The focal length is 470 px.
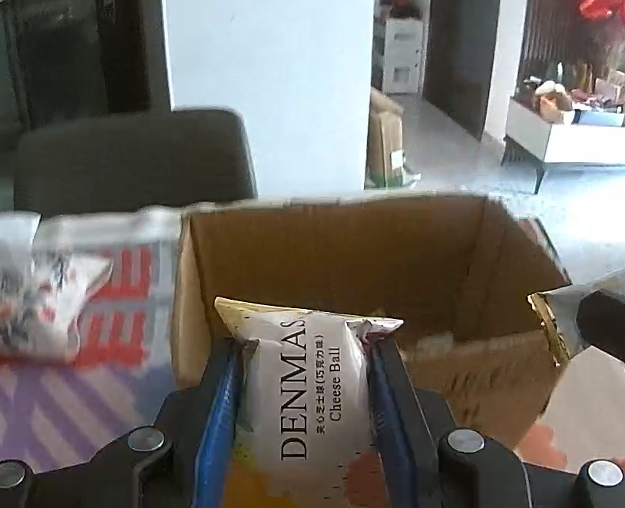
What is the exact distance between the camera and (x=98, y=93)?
1287 mm

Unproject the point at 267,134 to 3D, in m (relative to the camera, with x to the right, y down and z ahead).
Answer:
(-0.134, -0.354, 1.375)

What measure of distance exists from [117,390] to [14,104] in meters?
1.309

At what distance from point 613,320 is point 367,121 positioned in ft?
4.505

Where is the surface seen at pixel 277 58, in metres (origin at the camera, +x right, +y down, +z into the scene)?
(-0.097, -0.548, 1.244)

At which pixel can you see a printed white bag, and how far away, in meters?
(18, 293), 0.374 meters

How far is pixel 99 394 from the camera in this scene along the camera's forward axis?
363 millimetres

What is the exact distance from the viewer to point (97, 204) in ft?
2.041

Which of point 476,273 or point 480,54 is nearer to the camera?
point 476,273

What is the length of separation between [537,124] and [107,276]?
2155 millimetres

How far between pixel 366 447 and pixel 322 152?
1399 mm

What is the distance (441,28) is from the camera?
3045 millimetres

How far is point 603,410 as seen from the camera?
346 mm

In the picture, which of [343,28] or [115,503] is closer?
[115,503]

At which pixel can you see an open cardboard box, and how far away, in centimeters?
(453, 379), 23.1 centimeters

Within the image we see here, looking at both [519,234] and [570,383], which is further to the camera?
[570,383]

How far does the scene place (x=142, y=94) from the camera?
130.0 centimetres

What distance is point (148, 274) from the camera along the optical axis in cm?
49.5

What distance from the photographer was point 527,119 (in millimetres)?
2120
